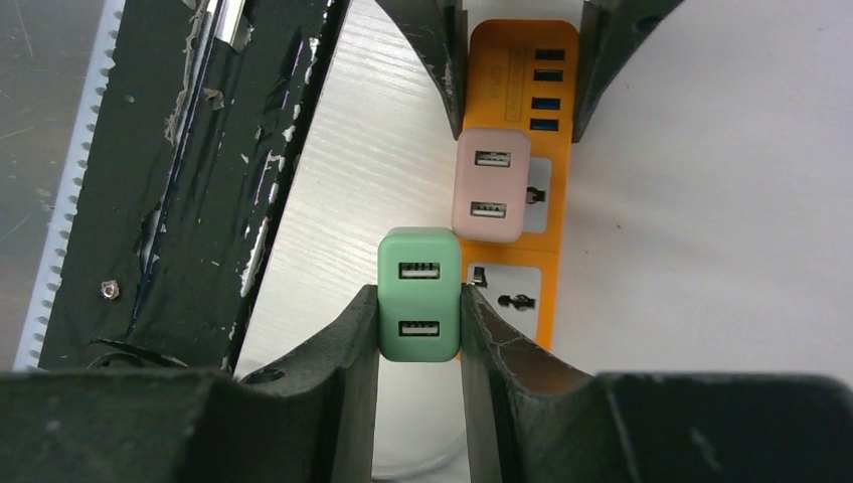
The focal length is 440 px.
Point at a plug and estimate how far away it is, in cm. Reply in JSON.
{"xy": [418, 277], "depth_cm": 13.0}
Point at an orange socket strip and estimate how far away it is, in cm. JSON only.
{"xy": [522, 57], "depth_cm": 19.3}
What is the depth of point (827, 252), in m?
0.213
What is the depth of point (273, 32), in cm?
23.5
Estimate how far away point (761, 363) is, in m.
0.219
